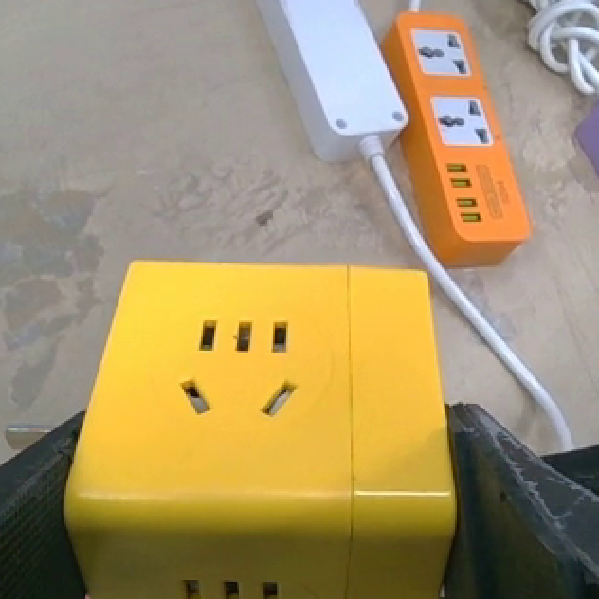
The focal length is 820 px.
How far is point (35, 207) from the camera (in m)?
0.406
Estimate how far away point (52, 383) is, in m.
0.373
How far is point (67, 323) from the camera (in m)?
0.387
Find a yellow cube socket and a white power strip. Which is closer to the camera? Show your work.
Yellow cube socket: at (258, 457), depth ≈ 12.4 cm
White power strip: at (325, 35), depth ≈ 46.9 cm
Compare the depths: 12.4 < 46.9
Closer to the camera: yellow cube socket
